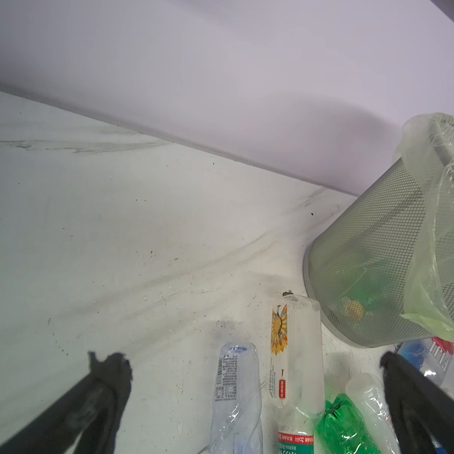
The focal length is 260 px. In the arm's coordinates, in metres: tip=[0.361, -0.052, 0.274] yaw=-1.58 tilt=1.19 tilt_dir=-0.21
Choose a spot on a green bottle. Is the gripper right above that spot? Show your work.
Green bottle: pixel (341, 431)
Going straight down, the gripper lands at: (152, 415)
Error right in the picture ~ 0.223 m
Error up in the picture ~ -0.011 m
Picture right, in the arm's axes = (cos(yaw), sin(yaw)) = (cos(-1.58), sin(-1.58)) = (-0.009, -1.000)
Picture up, in the arm's axes = (-sin(yaw), cos(yaw)) = (1.000, -0.009)
Move = error right * picture right + error up * picture up = 0.223 * (-0.009, -1.000) + (-0.011) * (1.000, -0.009) = (-0.013, -0.223) m
Goal = tip + move = (0.361, -0.052) + (-0.013, -0.223) = (0.348, -0.275) m
Distance to move = sqrt((-0.013)**2 + (-0.223)**2) = 0.223 m
Lined up (within 0.02 m)? 0.223 >= 0.02, so no
